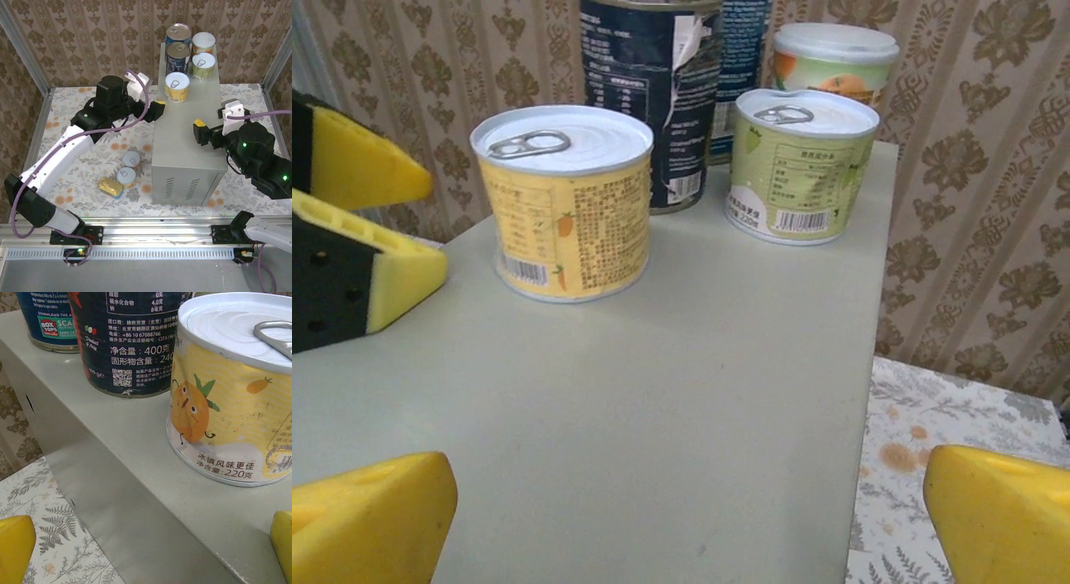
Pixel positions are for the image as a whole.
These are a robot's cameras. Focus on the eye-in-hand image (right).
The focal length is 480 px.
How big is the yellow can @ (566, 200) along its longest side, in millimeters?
92 millimeters
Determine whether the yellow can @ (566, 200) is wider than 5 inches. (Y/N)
N
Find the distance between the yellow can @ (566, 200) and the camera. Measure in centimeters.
18.3 centimeters
